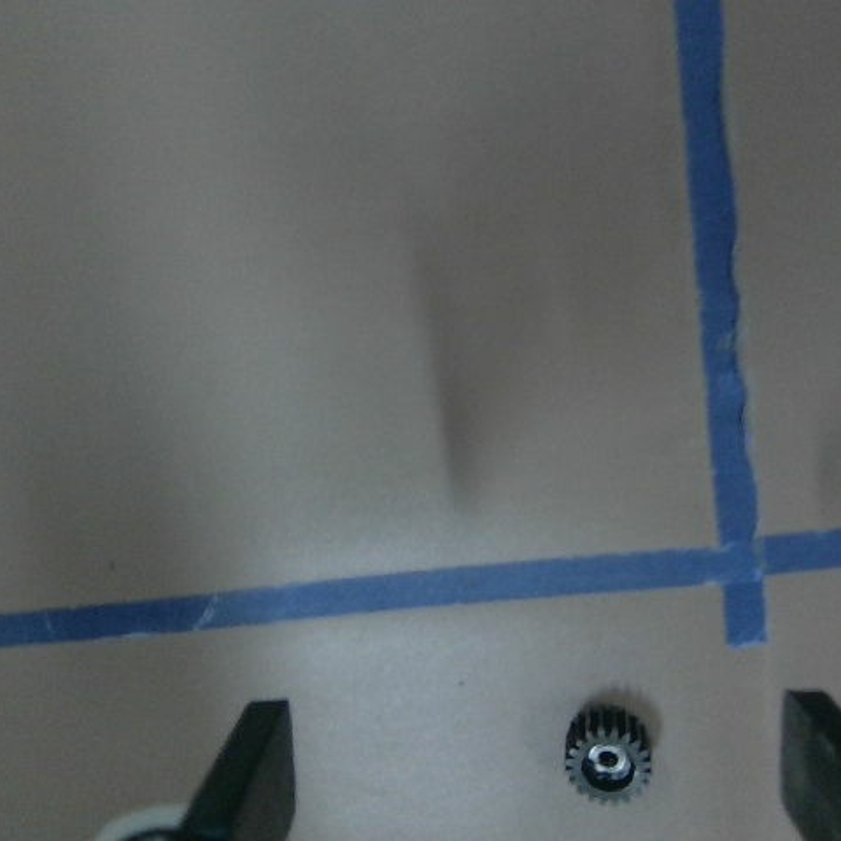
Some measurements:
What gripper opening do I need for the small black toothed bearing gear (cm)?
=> 2.1 cm
